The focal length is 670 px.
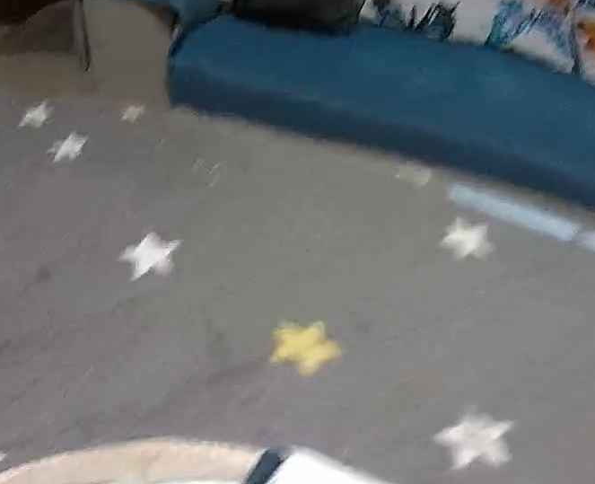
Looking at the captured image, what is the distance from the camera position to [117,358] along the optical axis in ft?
0.809

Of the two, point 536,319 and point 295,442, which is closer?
point 295,442

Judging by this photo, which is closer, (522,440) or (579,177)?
(522,440)

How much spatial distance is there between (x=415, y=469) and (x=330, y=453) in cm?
3.0

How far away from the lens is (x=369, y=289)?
11.25 inches

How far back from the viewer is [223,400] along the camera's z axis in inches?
9.26

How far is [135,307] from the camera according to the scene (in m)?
0.268

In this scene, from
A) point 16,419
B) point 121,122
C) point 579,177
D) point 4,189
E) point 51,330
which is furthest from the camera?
point 579,177

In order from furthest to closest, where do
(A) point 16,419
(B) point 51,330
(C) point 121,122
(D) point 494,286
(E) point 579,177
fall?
(E) point 579,177 > (C) point 121,122 > (D) point 494,286 > (B) point 51,330 > (A) point 16,419

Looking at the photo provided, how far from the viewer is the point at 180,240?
0.997 ft

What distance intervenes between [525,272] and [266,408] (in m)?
0.146

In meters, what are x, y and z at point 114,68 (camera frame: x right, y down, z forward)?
(-0.352, -0.359, 1.284)

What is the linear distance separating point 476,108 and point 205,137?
86.7 centimetres

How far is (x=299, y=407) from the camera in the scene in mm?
235

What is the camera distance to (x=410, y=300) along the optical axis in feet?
0.926

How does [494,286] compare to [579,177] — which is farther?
[579,177]

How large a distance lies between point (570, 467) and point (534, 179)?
3.003ft

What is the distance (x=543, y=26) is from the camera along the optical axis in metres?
1.390

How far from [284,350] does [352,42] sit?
1157 mm

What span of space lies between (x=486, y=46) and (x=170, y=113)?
3.795 feet

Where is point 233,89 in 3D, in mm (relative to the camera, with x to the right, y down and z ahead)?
(-107, -277, 1185)

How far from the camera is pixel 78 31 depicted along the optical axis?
4.121ft

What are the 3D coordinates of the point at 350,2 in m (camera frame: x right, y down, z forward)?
(0.121, -0.503, 1.335)
